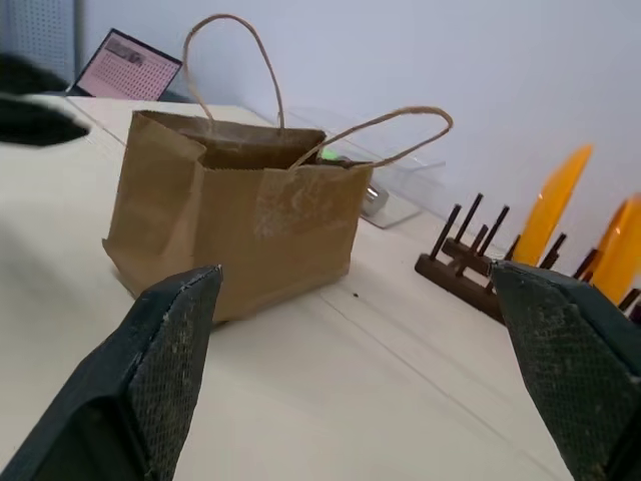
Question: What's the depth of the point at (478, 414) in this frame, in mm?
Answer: 287 mm.

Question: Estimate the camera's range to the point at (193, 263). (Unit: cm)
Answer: 23.7 cm.

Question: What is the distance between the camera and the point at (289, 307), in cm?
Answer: 33.1 cm.

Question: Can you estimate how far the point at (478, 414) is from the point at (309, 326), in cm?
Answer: 14.0 cm.

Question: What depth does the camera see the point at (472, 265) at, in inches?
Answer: 19.9 in.

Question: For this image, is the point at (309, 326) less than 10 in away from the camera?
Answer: Nope.

